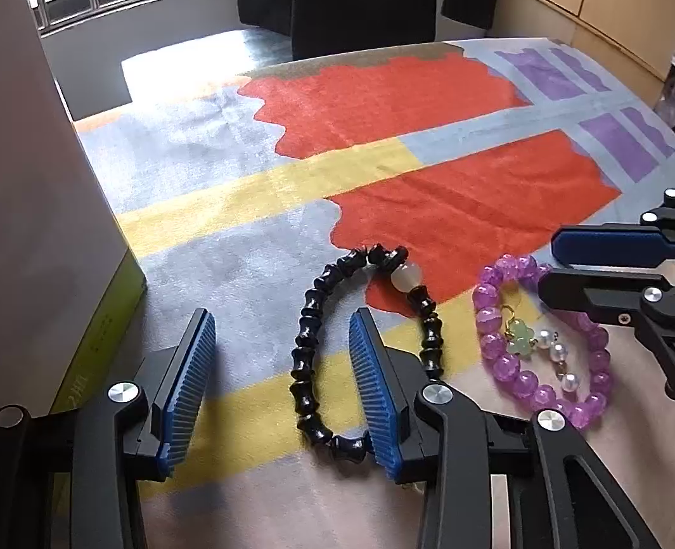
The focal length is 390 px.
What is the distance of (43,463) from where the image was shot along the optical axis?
59 mm

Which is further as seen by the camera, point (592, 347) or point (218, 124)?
point (218, 124)

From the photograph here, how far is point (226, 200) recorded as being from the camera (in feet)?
0.513

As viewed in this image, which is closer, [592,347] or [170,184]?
[592,347]

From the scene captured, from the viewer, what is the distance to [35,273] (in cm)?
6.9

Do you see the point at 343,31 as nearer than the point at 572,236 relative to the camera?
No

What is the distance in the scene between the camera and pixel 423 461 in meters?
0.070

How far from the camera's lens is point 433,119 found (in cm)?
20.2

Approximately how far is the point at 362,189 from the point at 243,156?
2.22 inches

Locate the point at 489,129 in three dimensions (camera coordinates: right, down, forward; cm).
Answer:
(9.1, -8.1, 20.5)

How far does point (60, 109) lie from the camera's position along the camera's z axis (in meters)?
0.064

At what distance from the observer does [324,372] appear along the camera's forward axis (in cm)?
12.4

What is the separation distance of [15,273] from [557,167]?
0.246 metres

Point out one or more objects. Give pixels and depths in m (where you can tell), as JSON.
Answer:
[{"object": "purple bead bracelet", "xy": [540, 331]}, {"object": "black bead bracelet", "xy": [304, 362]}, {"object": "patterned cloth", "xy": [413, 116], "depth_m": 0.201}]

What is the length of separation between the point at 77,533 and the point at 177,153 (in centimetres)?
16.5

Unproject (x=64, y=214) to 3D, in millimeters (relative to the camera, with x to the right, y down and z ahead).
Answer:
(-65, -13, 76)

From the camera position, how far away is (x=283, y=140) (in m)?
0.178

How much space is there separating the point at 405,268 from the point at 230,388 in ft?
0.238
